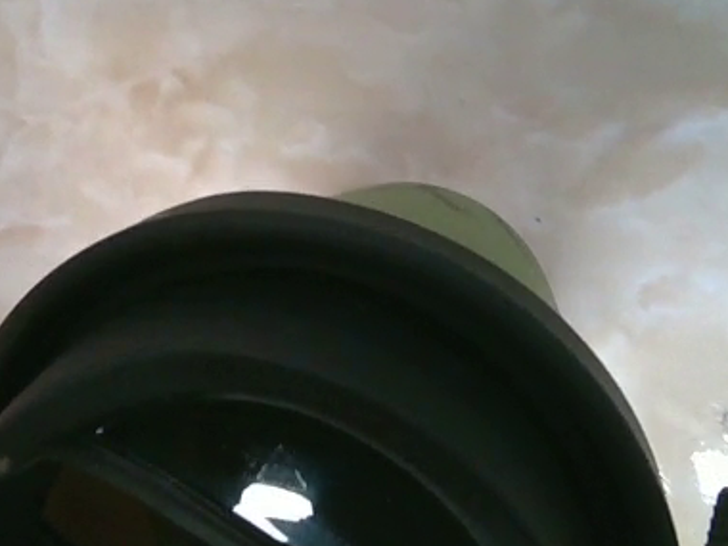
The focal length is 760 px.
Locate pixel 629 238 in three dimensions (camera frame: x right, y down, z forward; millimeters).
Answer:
(61, -8, 176)

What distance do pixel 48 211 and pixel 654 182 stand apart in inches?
6.27

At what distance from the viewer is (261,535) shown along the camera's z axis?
8.0 cm

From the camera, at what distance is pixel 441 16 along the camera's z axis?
0.565 feet

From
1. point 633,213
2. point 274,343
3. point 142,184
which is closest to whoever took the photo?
point 274,343

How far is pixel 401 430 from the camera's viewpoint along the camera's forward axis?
0.070 m

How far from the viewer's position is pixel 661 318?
0.179 meters

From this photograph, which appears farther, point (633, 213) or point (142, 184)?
point (142, 184)

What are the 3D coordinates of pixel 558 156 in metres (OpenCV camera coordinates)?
(0.045, -0.027, 0.175)

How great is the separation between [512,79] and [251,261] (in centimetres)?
10.9

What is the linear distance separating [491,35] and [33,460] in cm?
13.5

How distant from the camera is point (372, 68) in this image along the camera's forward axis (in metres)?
0.179

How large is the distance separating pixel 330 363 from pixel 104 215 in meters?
0.152

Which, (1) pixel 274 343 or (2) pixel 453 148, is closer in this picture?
(1) pixel 274 343

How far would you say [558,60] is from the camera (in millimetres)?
169

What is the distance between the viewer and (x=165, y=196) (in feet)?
0.655

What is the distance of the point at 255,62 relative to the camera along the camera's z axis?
0.606 feet

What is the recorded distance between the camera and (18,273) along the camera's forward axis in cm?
21.7

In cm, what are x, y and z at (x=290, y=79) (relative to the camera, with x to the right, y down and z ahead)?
(-1.8, -4.8, 18.4)

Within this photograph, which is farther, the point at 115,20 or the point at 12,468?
the point at 115,20

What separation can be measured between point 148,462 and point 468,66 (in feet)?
0.414

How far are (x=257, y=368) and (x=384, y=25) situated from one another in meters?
0.126

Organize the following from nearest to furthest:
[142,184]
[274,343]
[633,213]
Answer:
1. [274,343]
2. [633,213]
3. [142,184]
